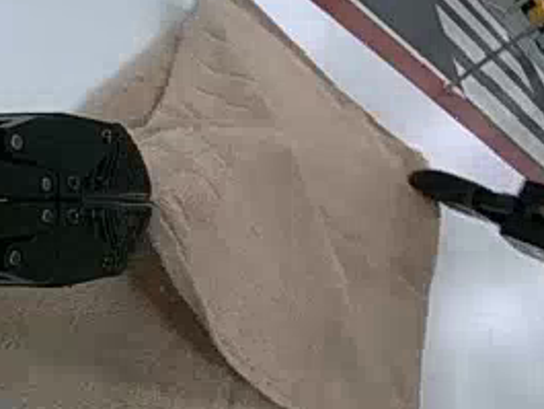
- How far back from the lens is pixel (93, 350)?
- 9.2 inches.
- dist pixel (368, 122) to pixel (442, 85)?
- 130.0 inches.
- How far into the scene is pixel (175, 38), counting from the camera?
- 15.0 inches.
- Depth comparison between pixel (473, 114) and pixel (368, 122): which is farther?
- Pixel (473, 114).
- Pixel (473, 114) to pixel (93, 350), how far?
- 151.9 inches.
